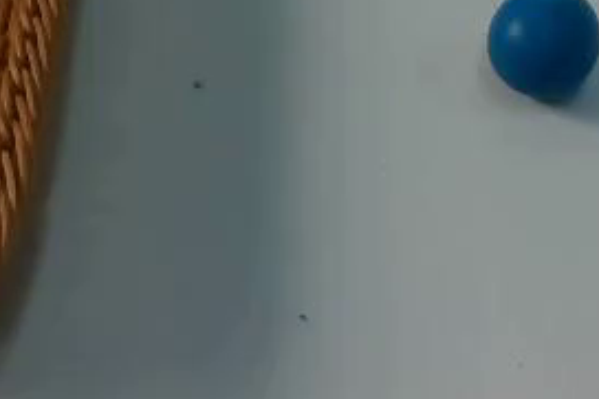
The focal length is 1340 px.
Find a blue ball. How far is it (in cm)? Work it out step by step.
Position in the image: (542, 34)
Endpoints: (497, 15), (593, 64)
Span in pixels = sqrt((593 - 497)**2 + (64 - 15)**2) = 108 px
Physical span ~ 4.1 cm
Depth = focal length * physical span / span in pixels = 1340 * 4.1 / 108 = 50.9 cm
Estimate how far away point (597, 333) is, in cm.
45.4
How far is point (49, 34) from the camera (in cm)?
49.7
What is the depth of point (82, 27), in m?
0.56
